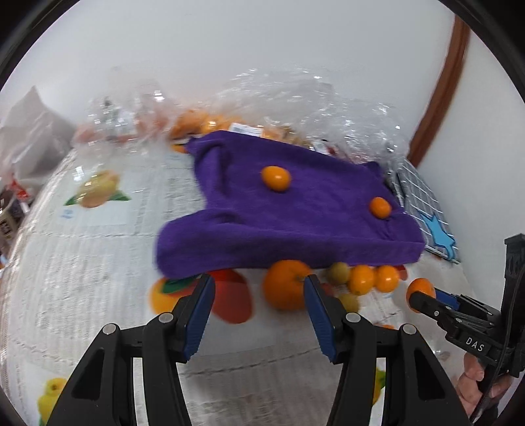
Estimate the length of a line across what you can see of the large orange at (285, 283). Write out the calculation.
Real size ≈ 4.0 cm
Edges: (280, 309), (290, 259)
Apparent size = √((290 - 280)² + (309 - 259)²) = 51 px
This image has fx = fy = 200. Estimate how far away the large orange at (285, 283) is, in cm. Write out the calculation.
Depth = focal length × real size / apparent size = 200 × 4.0 / 51 = 15.7 cm
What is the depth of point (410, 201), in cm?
37.9
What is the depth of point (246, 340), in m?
0.134
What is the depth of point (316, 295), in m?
0.093
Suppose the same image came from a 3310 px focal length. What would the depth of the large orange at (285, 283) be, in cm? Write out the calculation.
Depth = focal length × real size / apparent size = 3310 × 4.0 / 51 = 259.6 cm
